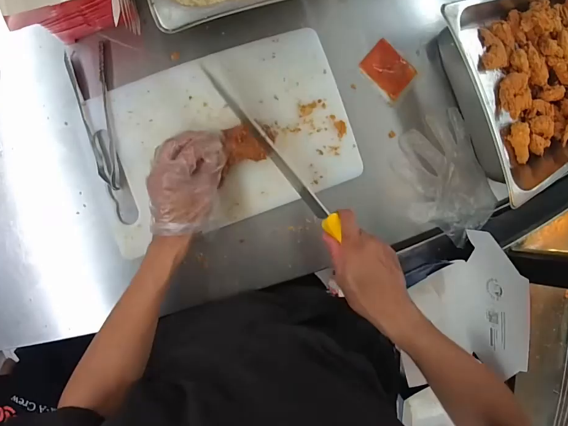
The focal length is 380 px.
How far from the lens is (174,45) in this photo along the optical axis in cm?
47.8

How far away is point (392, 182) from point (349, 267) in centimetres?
20.8

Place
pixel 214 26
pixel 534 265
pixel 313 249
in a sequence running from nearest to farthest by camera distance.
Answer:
pixel 534 265
pixel 214 26
pixel 313 249

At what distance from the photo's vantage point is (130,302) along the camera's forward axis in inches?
15.75

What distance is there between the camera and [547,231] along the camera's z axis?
1.574ft

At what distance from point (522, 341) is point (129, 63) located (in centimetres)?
69.4

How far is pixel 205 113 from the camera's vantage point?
0.49m

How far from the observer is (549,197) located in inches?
24.06

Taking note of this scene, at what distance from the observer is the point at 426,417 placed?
60.4 centimetres

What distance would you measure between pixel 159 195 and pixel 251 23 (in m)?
0.28

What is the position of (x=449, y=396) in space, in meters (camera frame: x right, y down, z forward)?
(0.186, 0.204, 0.356)

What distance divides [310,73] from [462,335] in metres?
0.50

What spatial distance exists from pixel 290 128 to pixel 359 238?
18.8 centimetres

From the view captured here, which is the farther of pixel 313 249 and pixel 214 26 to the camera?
pixel 313 249

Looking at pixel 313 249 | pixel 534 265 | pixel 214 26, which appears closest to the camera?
pixel 534 265

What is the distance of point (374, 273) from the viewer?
1.312 ft

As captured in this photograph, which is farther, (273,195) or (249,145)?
(273,195)

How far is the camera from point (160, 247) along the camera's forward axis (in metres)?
0.43

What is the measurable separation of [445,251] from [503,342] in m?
0.18

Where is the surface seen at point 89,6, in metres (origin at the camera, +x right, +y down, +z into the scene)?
(-0.227, -0.245, 0.355)

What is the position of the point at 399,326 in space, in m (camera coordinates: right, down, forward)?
(0.125, 0.122, 0.379)

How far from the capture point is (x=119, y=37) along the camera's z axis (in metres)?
0.45
